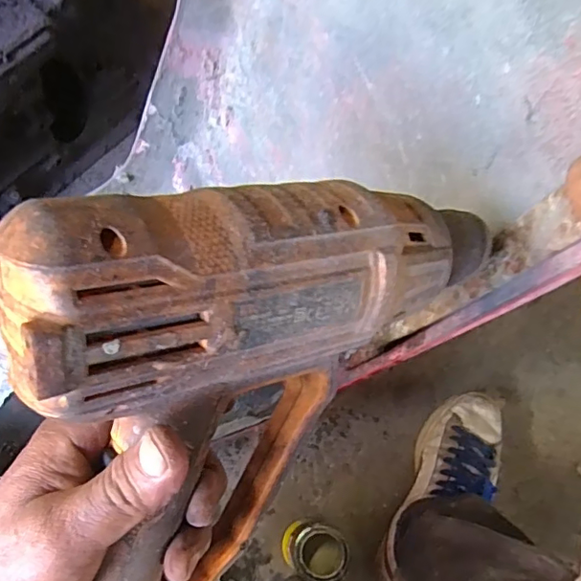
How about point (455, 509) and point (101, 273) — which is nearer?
point (101, 273)

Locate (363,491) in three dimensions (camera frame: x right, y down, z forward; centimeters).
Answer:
(9.6, 27.8, 73.1)

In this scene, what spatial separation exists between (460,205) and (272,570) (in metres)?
0.531

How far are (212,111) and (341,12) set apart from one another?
19.1 centimetres

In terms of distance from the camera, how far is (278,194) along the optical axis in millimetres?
202

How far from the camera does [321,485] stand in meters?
0.723

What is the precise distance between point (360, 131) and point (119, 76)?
53.3cm

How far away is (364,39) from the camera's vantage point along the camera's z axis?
39.7cm

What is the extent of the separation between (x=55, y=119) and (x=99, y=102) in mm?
83

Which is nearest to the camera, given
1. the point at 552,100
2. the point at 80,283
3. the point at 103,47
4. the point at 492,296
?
the point at 80,283

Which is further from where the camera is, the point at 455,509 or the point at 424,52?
the point at 455,509

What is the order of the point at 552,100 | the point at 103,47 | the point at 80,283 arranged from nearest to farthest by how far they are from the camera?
the point at 80,283 < the point at 552,100 < the point at 103,47

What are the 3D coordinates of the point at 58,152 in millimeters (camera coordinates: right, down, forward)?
(-342, -199, 779)

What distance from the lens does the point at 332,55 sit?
1.390 ft

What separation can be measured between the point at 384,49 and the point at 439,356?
54.6 cm

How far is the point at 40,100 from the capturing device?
70.5cm

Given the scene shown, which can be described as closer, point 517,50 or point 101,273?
point 101,273

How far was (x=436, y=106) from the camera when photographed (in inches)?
14.07

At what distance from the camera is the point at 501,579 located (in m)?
0.392

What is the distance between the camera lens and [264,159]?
0.532 m

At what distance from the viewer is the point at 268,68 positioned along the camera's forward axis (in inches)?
19.03

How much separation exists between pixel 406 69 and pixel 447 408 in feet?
1.682

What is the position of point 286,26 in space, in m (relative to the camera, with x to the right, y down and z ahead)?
(-0.009, -0.195, 0.450)
